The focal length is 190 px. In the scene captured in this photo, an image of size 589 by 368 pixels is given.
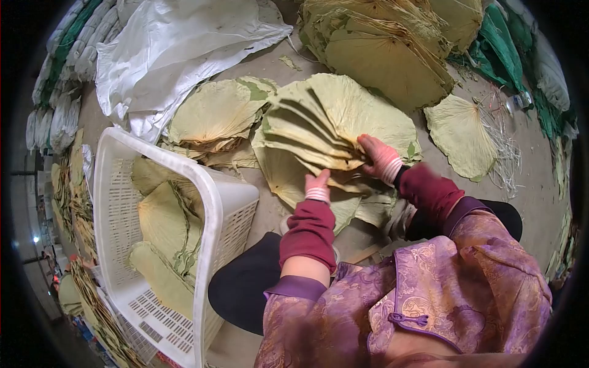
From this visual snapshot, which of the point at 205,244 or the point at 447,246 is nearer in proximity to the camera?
the point at 447,246

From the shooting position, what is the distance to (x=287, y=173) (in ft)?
2.082

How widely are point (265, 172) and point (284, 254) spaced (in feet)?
1.129

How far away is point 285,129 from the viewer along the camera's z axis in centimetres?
50.5

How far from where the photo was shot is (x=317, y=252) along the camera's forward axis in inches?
12.93

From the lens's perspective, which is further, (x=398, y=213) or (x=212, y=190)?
(x=398, y=213)

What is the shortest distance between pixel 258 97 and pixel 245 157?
0.219 m

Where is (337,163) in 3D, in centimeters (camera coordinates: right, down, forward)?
(10.5, -4.8, 49.9)

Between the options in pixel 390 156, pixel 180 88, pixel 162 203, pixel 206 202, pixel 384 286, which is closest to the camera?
pixel 384 286

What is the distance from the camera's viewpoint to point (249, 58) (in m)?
0.669

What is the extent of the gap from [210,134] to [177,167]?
0.336 metres

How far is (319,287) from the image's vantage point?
0.921 feet

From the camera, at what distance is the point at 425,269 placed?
173mm

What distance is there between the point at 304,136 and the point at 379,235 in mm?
421

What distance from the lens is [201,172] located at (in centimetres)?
29.1

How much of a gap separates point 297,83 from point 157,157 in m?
0.423

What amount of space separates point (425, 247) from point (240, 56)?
2.934 ft

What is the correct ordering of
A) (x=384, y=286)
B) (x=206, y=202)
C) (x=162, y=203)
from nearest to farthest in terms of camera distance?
1. (x=384, y=286)
2. (x=206, y=202)
3. (x=162, y=203)

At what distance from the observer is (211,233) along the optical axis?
28.5 cm

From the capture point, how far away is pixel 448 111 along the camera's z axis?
54.1 cm

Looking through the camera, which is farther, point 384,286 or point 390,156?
point 390,156

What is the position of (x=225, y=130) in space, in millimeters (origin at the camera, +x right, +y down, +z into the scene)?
(-252, -179, 604)

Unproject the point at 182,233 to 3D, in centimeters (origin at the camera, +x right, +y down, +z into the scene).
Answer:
(-37.9, 16.9, 52.2)
